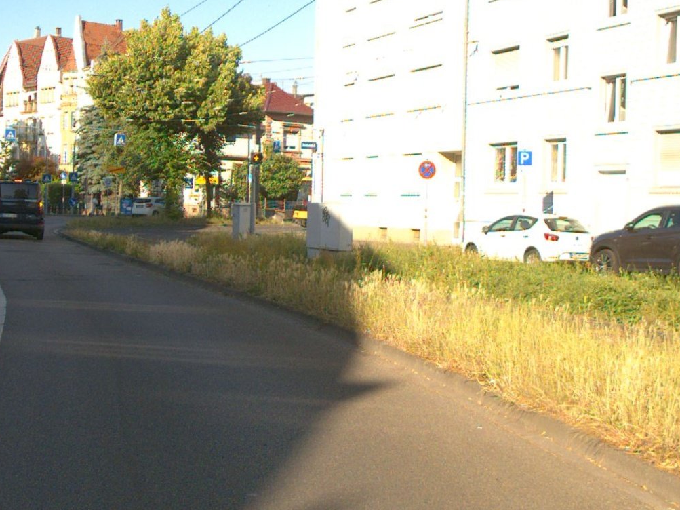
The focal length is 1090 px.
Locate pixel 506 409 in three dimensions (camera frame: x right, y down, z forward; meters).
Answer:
(1.19, 1.06, 8.14)

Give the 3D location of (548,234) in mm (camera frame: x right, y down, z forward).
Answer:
(4970, -493, 26927)

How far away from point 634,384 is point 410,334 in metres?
3.53

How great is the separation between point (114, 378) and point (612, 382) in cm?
416

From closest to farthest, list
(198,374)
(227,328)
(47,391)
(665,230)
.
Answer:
1. (47,391)
2. (198,374)
3. (227,328)
4. (665,230)

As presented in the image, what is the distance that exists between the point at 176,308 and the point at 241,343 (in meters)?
3.95

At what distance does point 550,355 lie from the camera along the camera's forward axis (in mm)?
8851

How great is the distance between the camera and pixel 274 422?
7593mm

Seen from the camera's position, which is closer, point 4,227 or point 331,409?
point 331,409

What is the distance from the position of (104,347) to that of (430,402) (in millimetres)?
4310

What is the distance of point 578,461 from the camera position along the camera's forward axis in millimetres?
6610

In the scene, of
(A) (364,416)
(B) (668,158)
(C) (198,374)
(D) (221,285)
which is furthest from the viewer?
(B) (668,158)

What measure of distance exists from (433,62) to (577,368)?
3243 centimetres

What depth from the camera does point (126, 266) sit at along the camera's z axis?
82.4 feet

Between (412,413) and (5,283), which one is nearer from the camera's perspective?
(412,413)

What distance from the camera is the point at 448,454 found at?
6.76 meters

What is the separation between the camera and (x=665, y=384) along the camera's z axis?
724cm

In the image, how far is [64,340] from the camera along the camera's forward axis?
11730 mm

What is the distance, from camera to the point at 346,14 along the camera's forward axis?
46645 mm

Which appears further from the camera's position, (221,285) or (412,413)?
(221,285)

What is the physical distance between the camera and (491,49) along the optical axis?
36.5 meters

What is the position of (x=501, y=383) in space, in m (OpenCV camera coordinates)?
(1.20, 0.92, 8.48)

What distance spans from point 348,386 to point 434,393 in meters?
0.72
